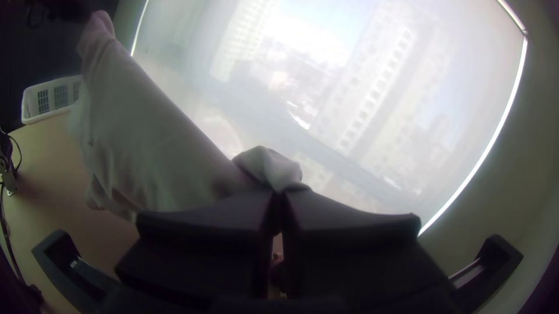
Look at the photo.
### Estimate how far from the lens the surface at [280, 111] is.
The distance between the lens and the surface at [280, 111] is 739 mm.

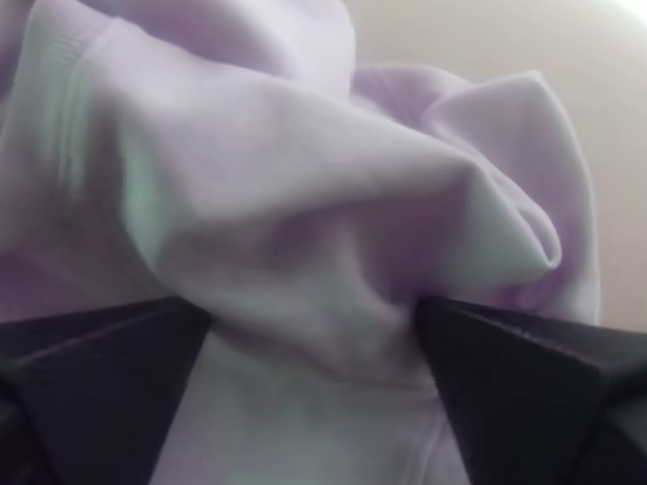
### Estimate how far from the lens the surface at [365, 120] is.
The distance between the lens and the surface at [365, 120] is 83 mm.

